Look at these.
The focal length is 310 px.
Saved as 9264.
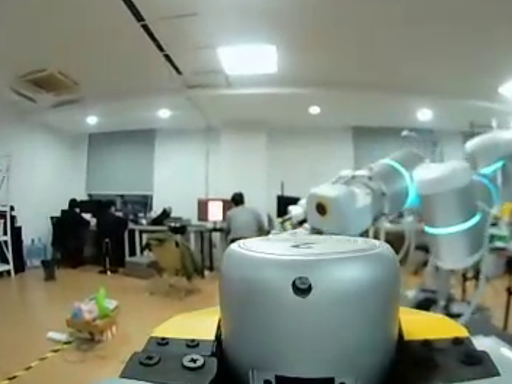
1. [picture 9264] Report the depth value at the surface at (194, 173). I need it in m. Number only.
5.06
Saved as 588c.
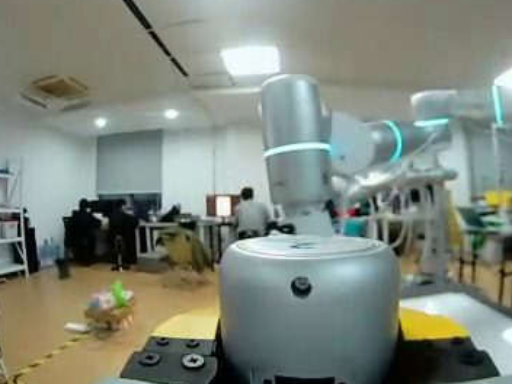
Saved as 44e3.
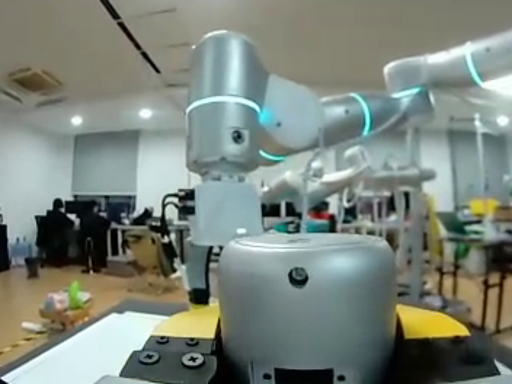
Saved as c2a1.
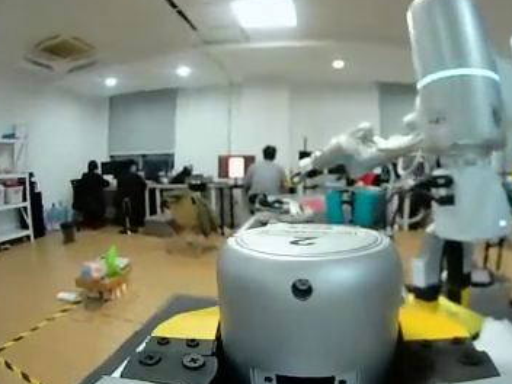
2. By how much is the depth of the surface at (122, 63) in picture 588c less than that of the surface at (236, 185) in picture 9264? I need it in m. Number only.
1.89
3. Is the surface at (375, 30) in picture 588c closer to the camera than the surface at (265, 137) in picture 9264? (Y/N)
Y
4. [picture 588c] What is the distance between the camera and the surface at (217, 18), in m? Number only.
2.41
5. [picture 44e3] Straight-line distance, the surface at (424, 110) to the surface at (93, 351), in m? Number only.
0.79
